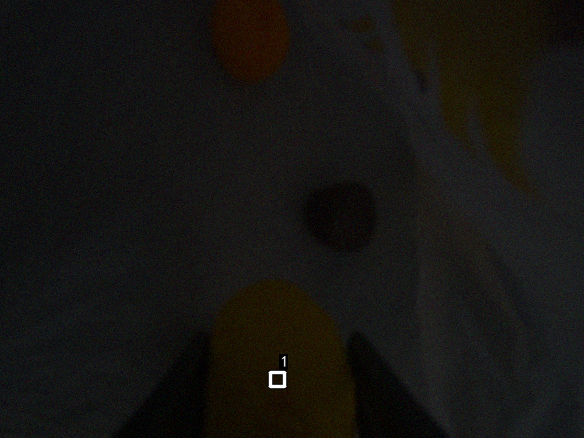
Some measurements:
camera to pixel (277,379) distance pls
7.1 centimetres

